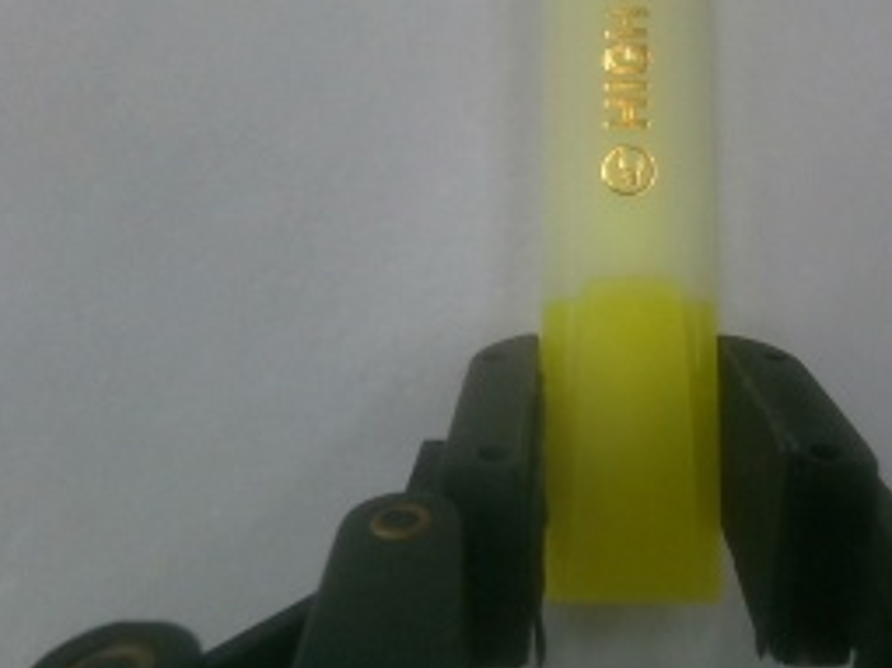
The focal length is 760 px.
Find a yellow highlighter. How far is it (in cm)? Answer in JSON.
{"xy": [631, 159], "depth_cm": 9.2}
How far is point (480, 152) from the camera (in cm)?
12.3
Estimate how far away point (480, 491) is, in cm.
7.1
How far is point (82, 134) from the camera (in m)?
0.122
